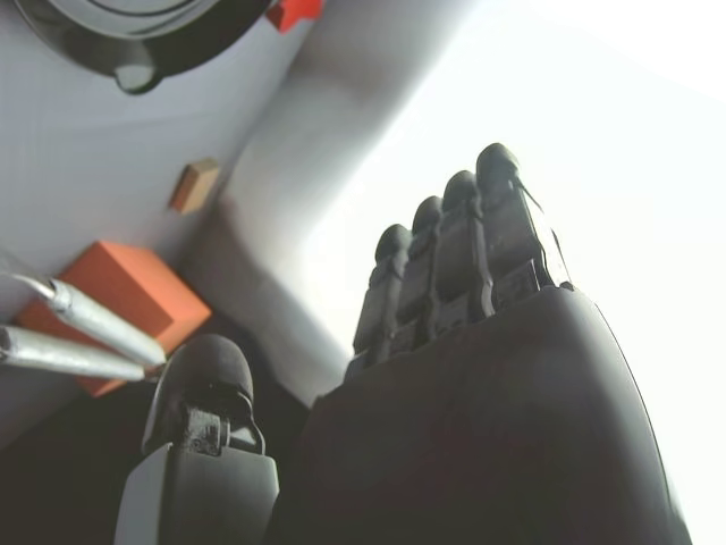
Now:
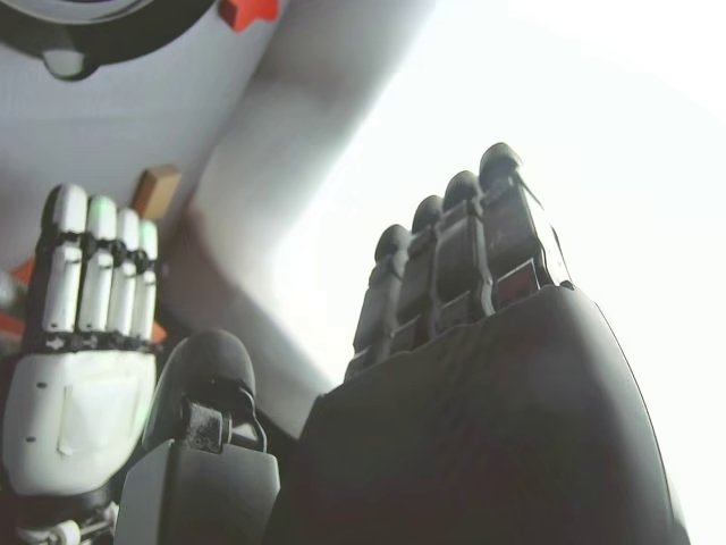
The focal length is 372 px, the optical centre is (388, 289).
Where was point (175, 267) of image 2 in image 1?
[207, 254]
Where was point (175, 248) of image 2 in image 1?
[208, 235]
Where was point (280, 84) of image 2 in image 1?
[316, 79]
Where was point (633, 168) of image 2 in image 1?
[659, 168]
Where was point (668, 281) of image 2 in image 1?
[684, 275]
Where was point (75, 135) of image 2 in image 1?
[131, 138]
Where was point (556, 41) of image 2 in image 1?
[592, 44]
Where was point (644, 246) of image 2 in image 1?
[664, 243]
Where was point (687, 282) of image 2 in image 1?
[702, 276]
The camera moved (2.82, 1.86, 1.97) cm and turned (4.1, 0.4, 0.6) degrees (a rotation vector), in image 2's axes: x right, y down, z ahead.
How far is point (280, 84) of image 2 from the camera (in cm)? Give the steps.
Same point in image 1: (316, 79)
Lens distortion: small
Corrected for the turn = (316, 79) rotated by (-4.1, -0.4, -0.6) degrees = (314, 113)
Disparity in x = 314 − 280 = 34 px
Pixels from centre = 314 − 388 = -74 px
Depth = (focal length × move right − pixels from centre × move ahead) / disparity = (372 × 2.82 − (-74) × 1.97) / 34 = (1049.04 − (-145.78)) / 34 = 1194.82 / 34 = 35.1 cm
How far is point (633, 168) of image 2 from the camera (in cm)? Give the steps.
Same point in image 1: (659, 168)
Lens distortion: small
Corrected for the turn = (659, 168) rotated by (-4.1, -0.4, -0.6) degrees = (648, 195)
Disparity in y = 195 − 168 = 27 px
Pixels from centre = 195 − 289 = -94 px
Depth = (focal length × move down − pixels from centre × move ahead) / disparity = (372 × 1.86 − (-94) × 1.97) / 27 = (691.92 − (-185.18)) / 27 = 877.1 / 27 = 32.5 cm
